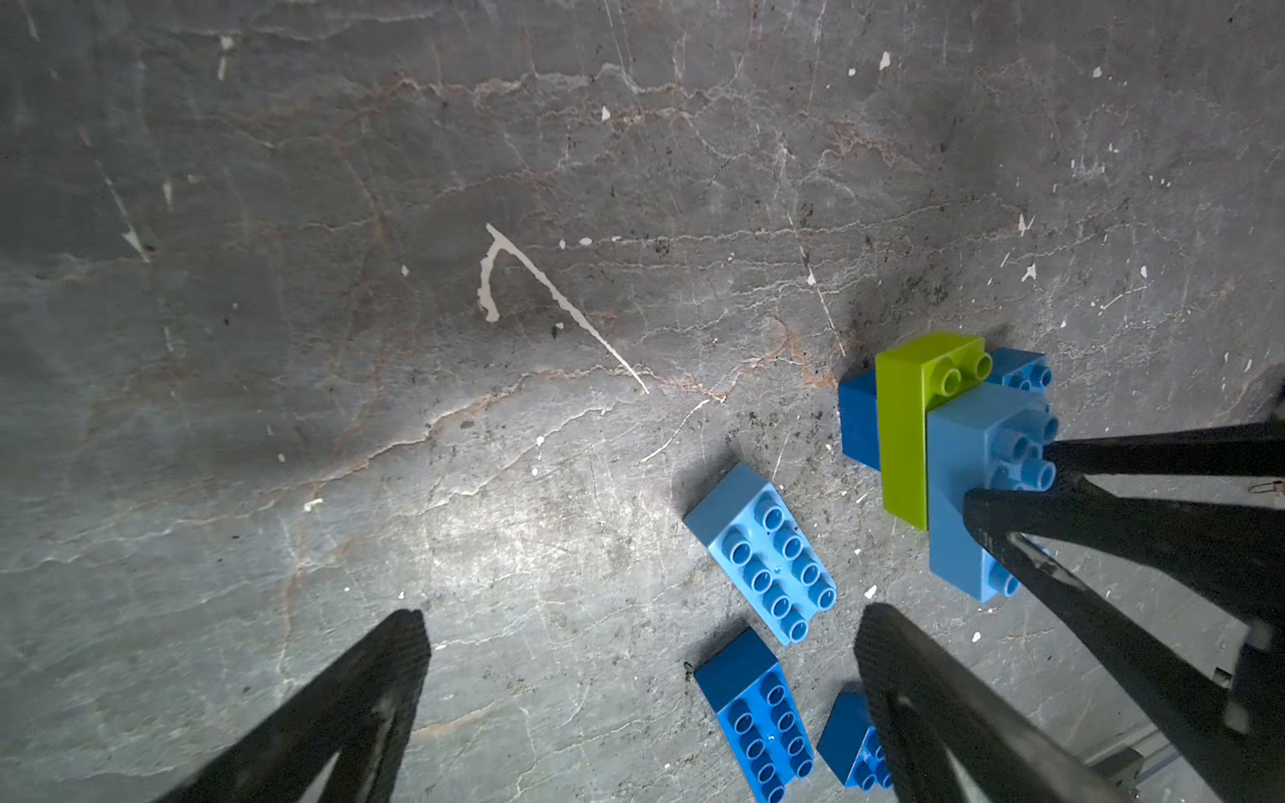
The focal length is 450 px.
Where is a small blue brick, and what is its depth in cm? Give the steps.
Pixel: (743, 678)
Edge pixels: (725, 734), (794, 700)
Span in the image = sqrt((794 - 725)^2 + (734 - 700)^2) = 77 px
Real span: about 3.2 cm
Distance = focal length * real span / span in the image = 450 * 3.2 / 77 = 18.7 cm
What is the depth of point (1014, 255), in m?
0.214
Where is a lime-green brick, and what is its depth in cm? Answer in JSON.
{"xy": [939, 366], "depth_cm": 15.2}
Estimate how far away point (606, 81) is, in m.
0.130
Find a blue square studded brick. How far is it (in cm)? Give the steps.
Pixel: (743, 525)
Edge pixels: (732, 582), (798, 529)
Span in the image = sqrt((798 - 732)^2 + (582 - 529)^2) = 85 px
Real span: about 3.0 cm
Distance = focal length * real span / span in the image = 450 * 3.0 / 85 = 15.9 cm
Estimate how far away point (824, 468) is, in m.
0.194
